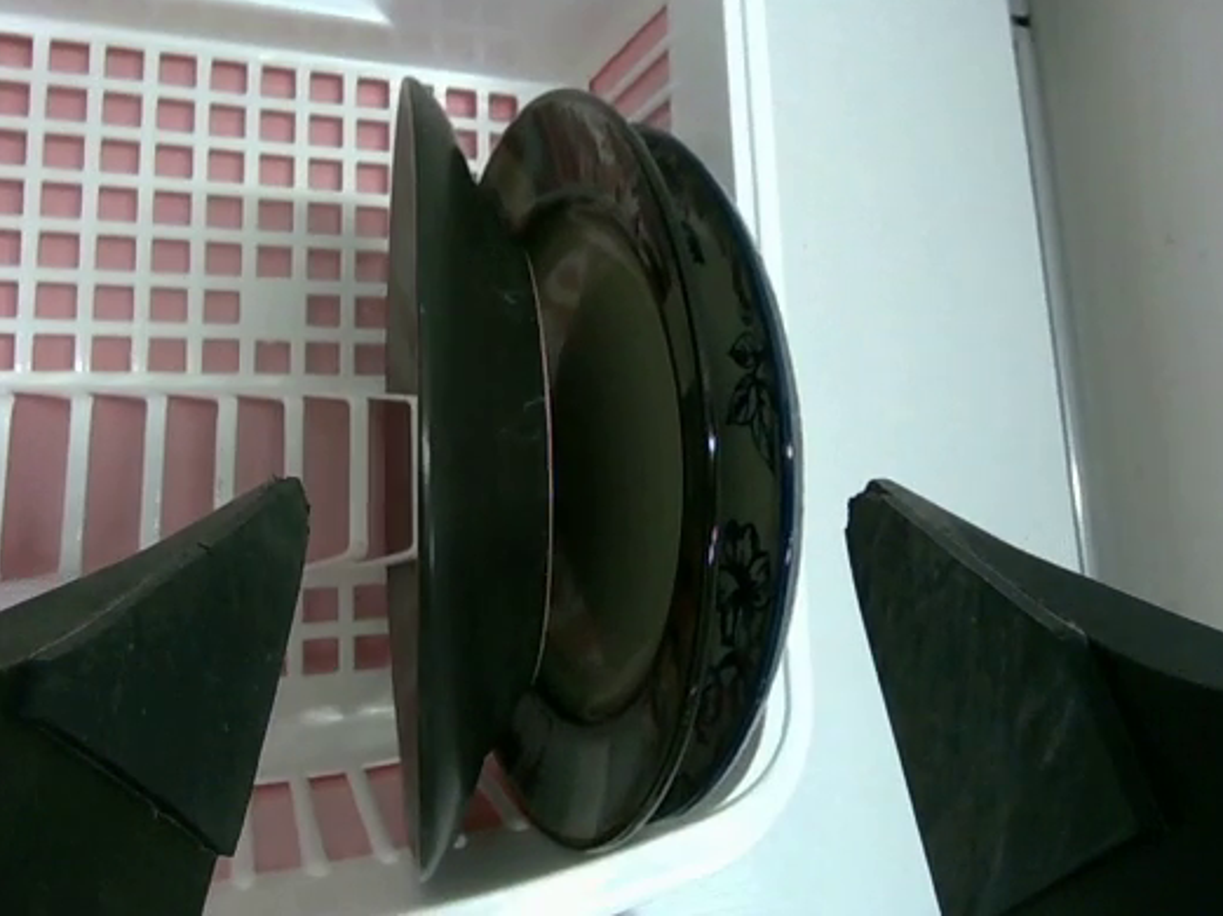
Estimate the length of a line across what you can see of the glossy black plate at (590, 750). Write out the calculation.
Actual span: about 19.7 cm
Edges: (593, 96), (615, 842)
Span in the image = sqrt((615 - 593)^2 + (842 - 96)^2) = 746 px
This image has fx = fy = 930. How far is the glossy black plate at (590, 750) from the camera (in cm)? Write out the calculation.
Depth = focal length * actual span / span in the image = 930 * 19.7 / 746 = 24.6 cm
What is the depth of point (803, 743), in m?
0.287
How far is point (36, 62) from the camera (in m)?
0.363
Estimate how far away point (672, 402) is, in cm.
22.1
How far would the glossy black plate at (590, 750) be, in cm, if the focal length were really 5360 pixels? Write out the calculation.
Depth = focal length * actual span / span in the image = 5360 * 19.7 / 746 = 141.5 cm
